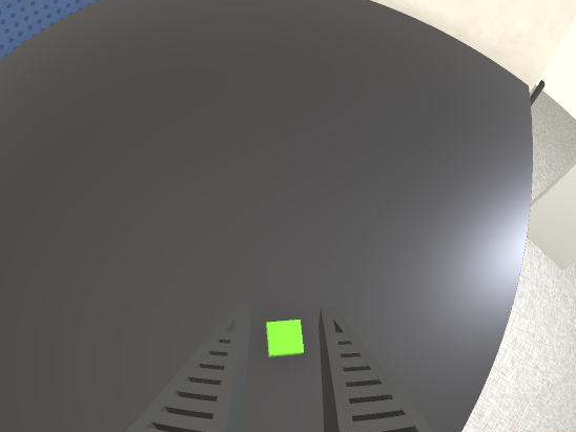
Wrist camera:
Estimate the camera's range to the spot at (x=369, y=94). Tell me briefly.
Roughly 0.333 meters.
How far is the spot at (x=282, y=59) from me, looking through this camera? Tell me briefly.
0.362 meters or so.
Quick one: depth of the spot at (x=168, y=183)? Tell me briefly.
Estimated at 0.241 meters.
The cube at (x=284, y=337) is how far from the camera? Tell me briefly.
That's 0.164 meters.
